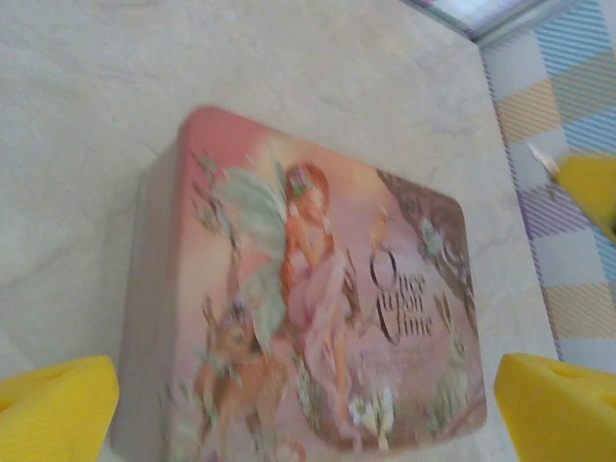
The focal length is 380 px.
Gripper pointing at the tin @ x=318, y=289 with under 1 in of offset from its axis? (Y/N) N
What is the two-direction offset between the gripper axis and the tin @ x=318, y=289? right 0.3 in / down 1.7 in
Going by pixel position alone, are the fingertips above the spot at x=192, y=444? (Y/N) Y
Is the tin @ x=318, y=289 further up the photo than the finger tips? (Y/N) Y
